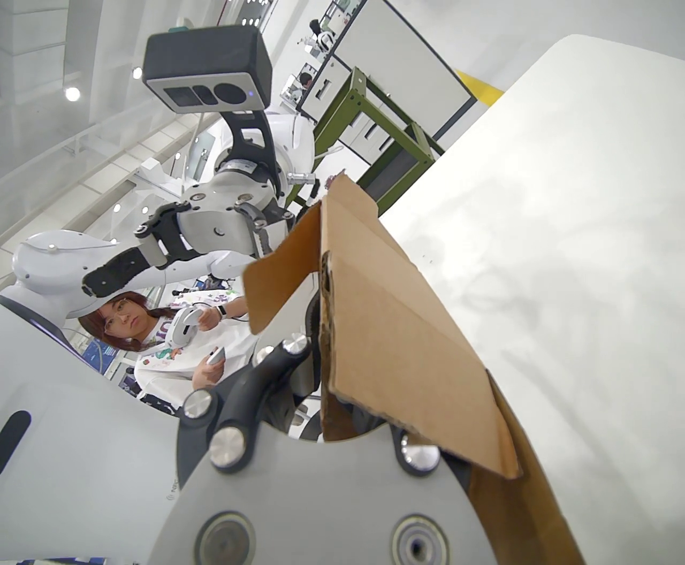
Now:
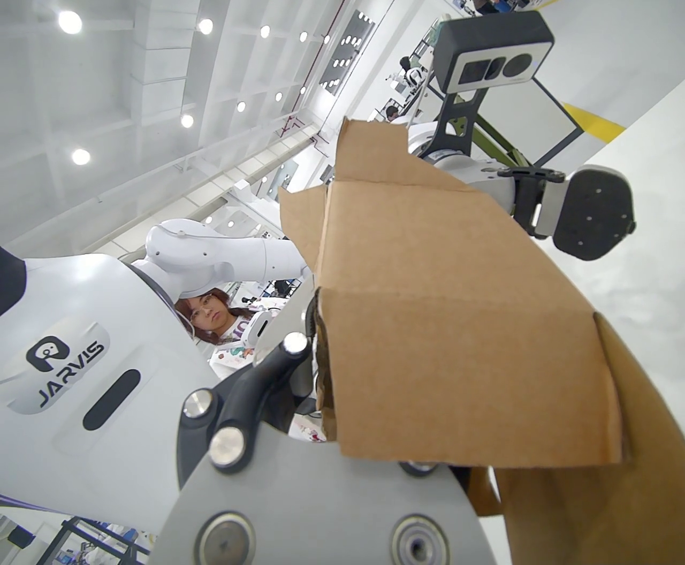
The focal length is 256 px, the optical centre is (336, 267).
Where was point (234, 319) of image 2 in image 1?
[155, 321]
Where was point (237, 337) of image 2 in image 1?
[161, 339]
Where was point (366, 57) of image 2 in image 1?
[276, 16]
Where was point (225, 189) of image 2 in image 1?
[131, 171]
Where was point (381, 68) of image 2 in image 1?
[293, 29]
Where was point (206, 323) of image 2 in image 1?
[125, 331]
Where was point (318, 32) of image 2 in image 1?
out of view
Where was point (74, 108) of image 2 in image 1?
out of view
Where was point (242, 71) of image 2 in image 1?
[133, 32]
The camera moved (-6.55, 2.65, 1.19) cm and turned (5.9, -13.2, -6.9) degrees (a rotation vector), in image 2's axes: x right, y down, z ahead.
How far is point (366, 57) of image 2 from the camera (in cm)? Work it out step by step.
Same point in image 1: (276, 16)
Lens distortion: too large to triangulate
Estimated depth ≈ 537.5 cm
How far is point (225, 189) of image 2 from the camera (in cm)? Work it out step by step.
Same point in image 1: (131, 171)
Lens distortion: too large to triangulate
Estimated depth ≈ 580.5 cm
